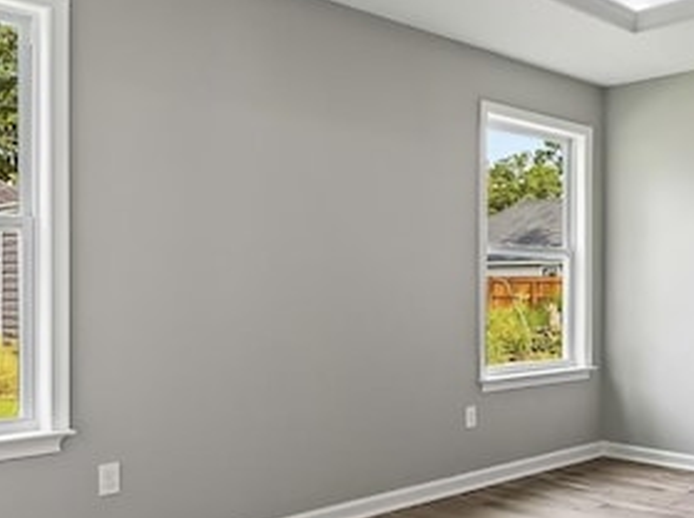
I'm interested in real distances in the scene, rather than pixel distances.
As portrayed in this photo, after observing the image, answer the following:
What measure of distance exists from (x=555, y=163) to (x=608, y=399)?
5.44ft

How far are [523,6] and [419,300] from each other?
5.20 feet

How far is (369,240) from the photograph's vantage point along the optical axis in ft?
14.2

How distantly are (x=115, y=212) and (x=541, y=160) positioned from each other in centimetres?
296

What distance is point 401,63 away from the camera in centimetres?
450

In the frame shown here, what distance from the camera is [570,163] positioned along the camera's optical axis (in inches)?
221

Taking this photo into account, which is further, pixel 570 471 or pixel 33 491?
pixel 570 471

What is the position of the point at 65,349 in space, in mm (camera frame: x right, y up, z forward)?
(-1040, -350, 3324)

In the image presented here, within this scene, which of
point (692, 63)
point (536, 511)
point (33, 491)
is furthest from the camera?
point (692, 63)

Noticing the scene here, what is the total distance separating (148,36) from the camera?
3599 mm

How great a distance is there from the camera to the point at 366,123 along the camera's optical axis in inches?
171

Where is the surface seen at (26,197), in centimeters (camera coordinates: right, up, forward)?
(-118, 22, 335)

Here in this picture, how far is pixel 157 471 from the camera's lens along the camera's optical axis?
3549 millimetres

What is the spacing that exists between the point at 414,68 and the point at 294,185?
105 cm

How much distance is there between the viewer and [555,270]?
552 centimetres

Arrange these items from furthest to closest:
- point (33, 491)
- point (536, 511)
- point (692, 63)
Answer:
point (692, 63), point (536, 511), point (33, 491)

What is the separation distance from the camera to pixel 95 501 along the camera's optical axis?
3.39 m

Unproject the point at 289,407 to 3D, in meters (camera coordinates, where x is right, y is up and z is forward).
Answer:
(-0.25, -0.70, 3.98)

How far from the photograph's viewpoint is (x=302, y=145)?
4.07 meters

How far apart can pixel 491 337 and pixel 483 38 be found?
67.9 inches

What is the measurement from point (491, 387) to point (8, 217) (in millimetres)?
2769

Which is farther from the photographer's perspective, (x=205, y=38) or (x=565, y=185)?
(x=565, y=185)

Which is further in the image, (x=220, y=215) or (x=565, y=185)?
(x=565, y=185)
